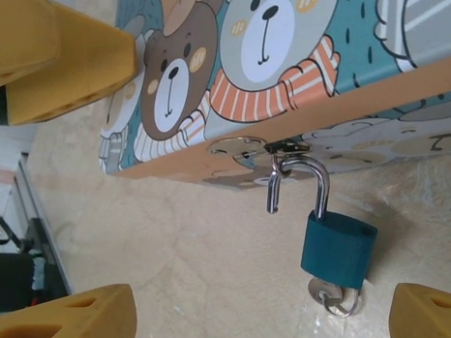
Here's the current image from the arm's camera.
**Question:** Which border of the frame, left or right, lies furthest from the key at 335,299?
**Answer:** left

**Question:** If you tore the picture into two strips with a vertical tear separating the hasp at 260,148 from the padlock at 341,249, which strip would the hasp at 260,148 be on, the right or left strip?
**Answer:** left

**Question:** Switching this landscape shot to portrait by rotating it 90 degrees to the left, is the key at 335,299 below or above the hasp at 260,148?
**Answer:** above

